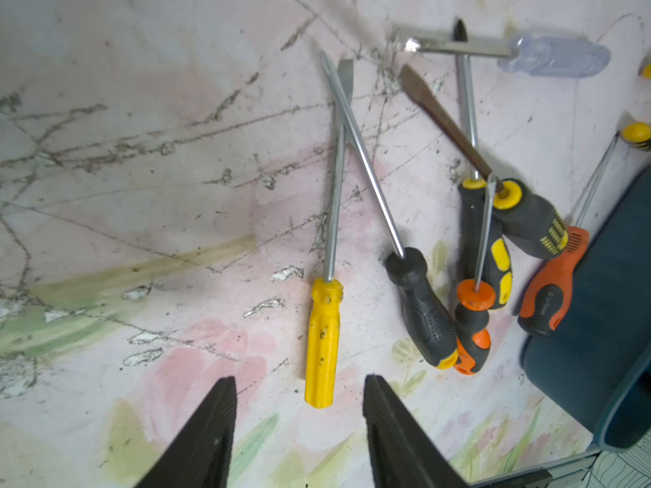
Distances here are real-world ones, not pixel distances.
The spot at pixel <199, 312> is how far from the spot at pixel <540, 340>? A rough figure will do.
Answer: roughly 28 centimetres
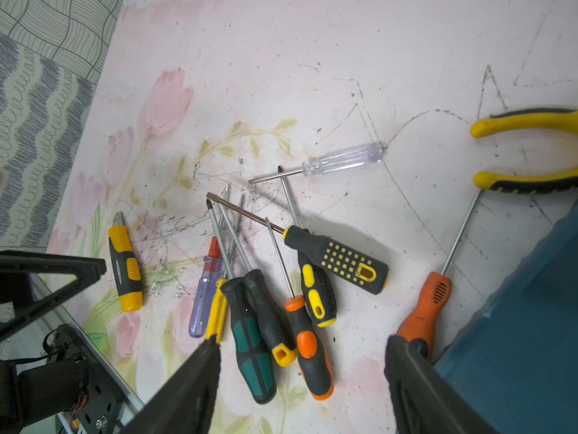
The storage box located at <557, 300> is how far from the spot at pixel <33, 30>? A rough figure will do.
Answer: roughly 83 centimetres
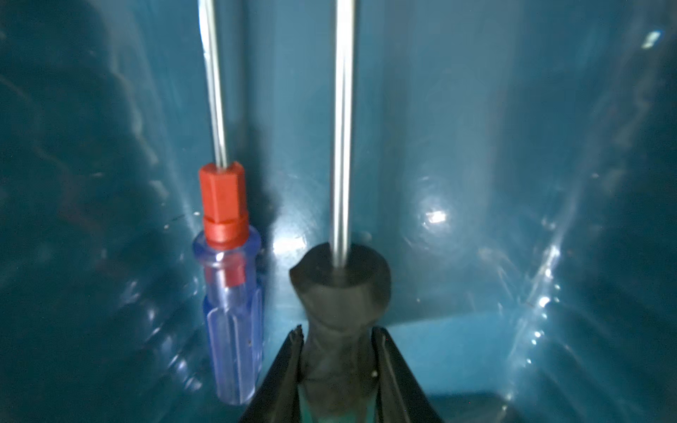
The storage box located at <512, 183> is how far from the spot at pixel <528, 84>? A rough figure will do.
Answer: roughly 3 centimetres
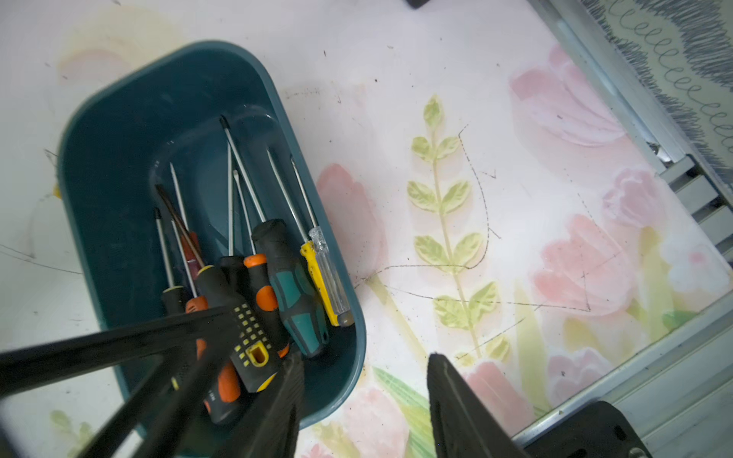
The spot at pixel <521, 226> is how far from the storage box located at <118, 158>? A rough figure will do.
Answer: roughly 34 centimetres
